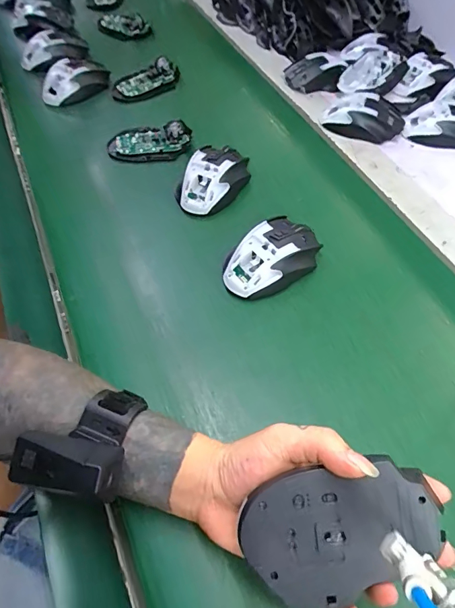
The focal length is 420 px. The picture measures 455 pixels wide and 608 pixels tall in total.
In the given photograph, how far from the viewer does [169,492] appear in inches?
11.20

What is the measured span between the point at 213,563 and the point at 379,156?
1.712 feet

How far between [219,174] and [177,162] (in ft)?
0.323

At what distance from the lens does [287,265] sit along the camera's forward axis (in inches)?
17.08

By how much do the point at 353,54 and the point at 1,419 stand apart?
2.461 ft

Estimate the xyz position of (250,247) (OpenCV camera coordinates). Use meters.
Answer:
(0.025, -0.060, 0.441)

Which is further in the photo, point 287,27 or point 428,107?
point 287,27

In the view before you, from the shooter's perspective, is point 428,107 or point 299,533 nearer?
point 299,533

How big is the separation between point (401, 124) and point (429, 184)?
0.398ft

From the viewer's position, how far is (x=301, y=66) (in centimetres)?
65.7

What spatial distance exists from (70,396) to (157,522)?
112mm

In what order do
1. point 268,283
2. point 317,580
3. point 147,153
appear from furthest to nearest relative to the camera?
point 147,153 → point 268,283 → point 317,580

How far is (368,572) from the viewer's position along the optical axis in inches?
9.21

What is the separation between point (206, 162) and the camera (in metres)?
0.511

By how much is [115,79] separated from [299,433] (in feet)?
2.091

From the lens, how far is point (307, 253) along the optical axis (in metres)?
0.444

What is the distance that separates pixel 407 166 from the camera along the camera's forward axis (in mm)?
554

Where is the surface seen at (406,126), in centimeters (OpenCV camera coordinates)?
(25.6, -25.3, 59.4)

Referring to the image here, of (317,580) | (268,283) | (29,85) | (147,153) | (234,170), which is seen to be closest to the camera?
(317,580)

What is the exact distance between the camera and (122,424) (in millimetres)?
294

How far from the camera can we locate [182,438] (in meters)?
0.292

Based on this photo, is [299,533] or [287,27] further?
[287,27]

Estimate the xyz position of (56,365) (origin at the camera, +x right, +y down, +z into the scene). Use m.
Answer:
(-0.133, 0.047, 0.324)
